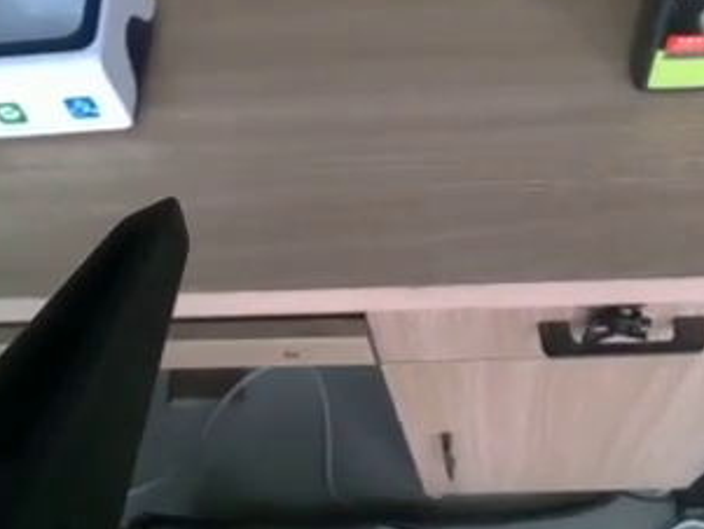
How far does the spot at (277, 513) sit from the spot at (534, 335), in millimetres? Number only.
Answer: 650
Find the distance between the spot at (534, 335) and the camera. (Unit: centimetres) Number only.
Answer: 50.3
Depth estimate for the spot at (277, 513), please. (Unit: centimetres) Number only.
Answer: 104.2
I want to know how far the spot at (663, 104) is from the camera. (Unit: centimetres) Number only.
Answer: 45.2
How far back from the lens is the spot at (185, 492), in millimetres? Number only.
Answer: 1076
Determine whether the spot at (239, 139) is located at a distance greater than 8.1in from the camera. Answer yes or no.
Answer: Yes.
